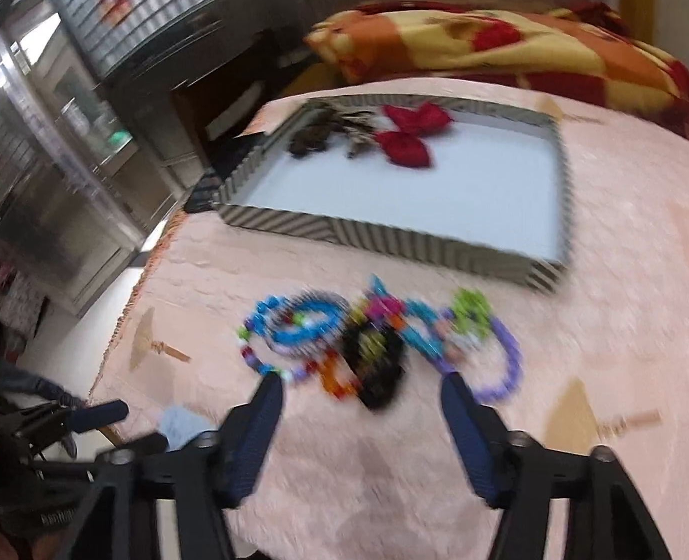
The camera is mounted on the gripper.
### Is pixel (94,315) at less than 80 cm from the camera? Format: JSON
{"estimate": false}

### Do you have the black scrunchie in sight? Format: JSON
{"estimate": true}

